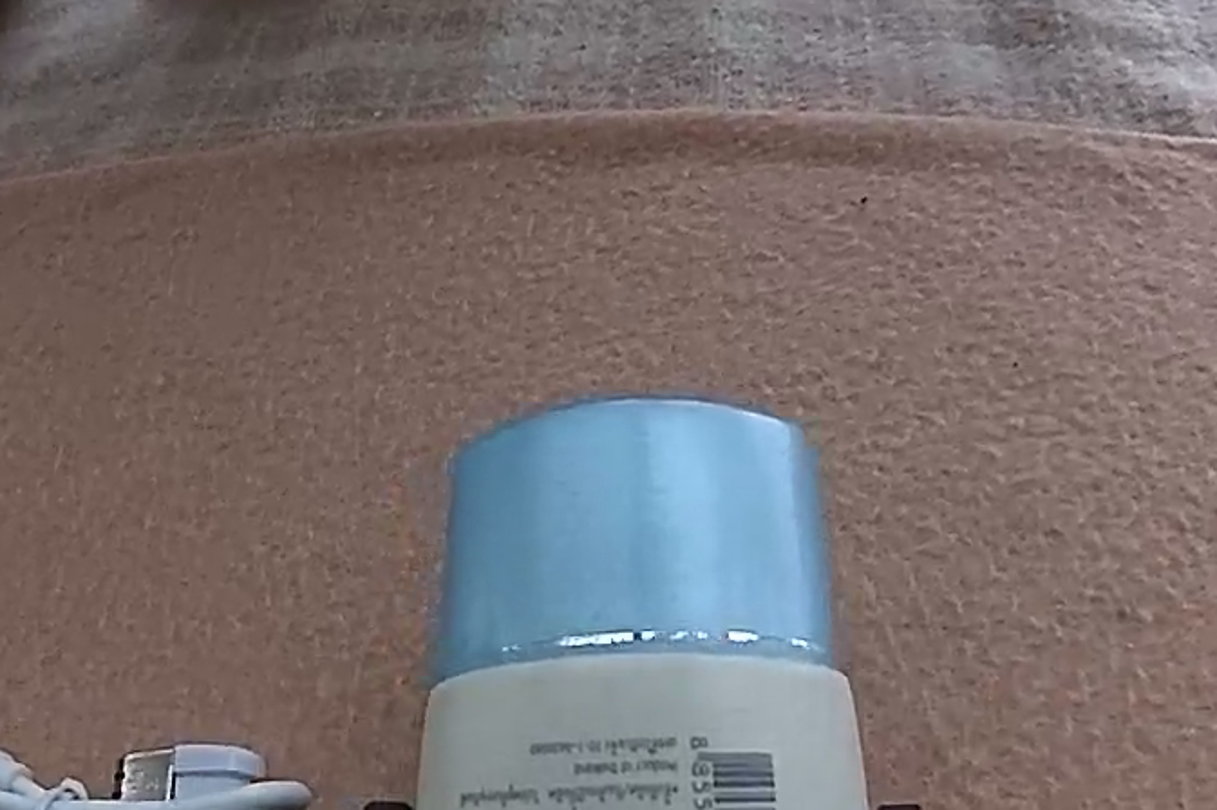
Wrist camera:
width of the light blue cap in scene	40 millimetres
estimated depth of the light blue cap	109 millimetres
